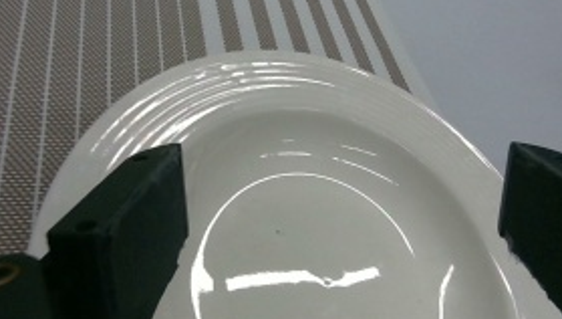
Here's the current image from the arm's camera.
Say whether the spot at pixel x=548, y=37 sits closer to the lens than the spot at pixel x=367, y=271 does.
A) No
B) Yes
A
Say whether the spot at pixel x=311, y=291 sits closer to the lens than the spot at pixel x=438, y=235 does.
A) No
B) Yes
B
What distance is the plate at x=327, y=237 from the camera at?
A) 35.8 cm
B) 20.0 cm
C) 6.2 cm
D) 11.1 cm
B
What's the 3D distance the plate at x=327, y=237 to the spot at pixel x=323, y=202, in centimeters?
1.7 cm
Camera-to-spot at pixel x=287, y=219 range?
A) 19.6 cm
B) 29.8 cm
A
